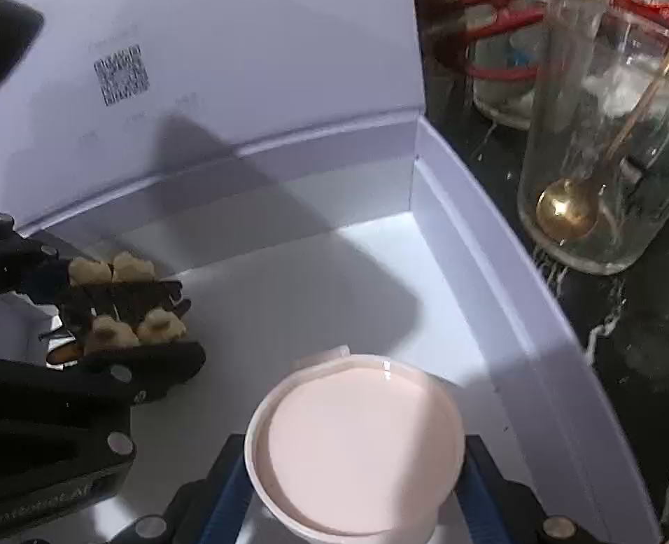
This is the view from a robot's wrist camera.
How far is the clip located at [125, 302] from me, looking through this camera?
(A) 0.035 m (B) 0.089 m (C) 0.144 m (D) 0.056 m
C
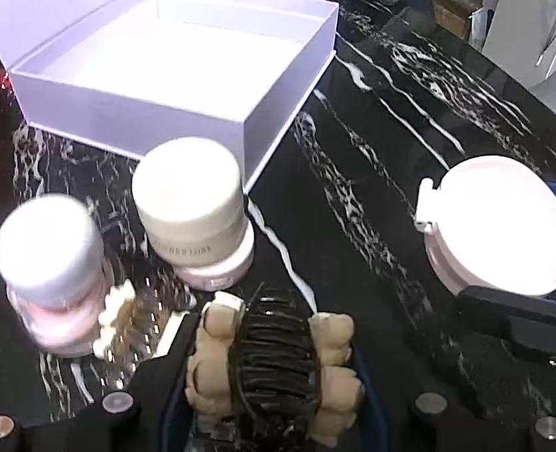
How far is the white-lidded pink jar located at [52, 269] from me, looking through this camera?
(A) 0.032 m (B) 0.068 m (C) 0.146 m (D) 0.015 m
C
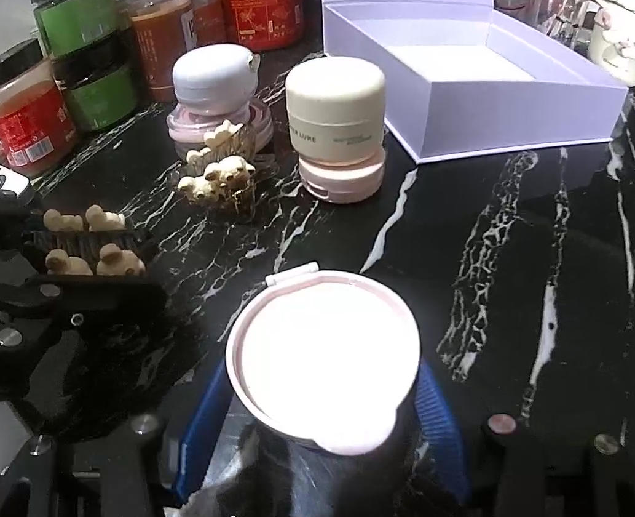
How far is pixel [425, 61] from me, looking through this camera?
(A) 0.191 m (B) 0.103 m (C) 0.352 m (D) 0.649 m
C
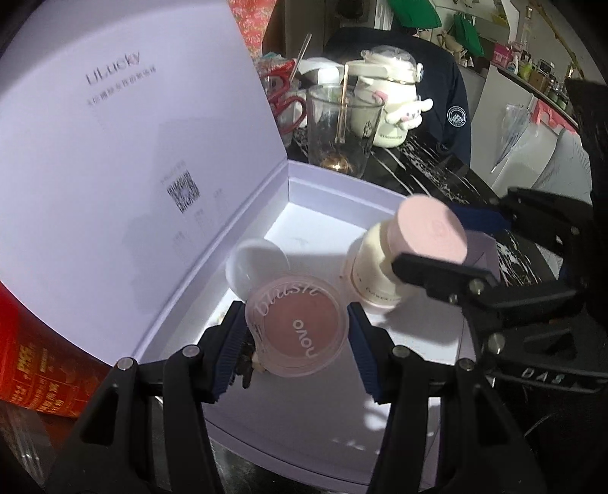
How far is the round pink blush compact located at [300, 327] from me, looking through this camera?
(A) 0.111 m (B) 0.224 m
A
